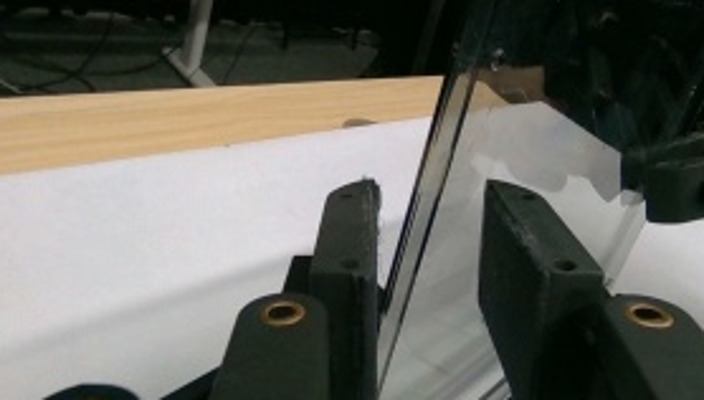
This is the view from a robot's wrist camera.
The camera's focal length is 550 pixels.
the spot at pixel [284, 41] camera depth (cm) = 235.0
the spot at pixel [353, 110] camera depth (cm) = 46.7
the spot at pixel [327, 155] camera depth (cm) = 35.1
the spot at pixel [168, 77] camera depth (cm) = 177.8
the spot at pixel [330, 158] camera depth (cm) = 34.8
